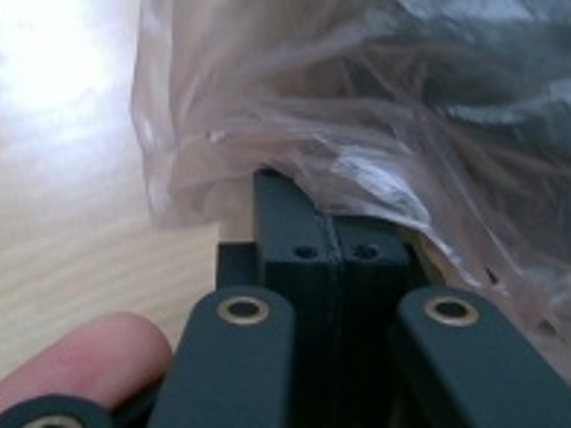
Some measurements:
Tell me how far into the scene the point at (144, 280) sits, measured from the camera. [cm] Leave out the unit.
24.0
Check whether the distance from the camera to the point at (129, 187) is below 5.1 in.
No
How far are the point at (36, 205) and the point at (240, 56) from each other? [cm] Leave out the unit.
16.4
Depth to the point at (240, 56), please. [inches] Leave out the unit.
5.0
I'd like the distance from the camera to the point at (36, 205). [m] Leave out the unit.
0.258
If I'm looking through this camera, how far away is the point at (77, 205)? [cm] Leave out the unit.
26.2
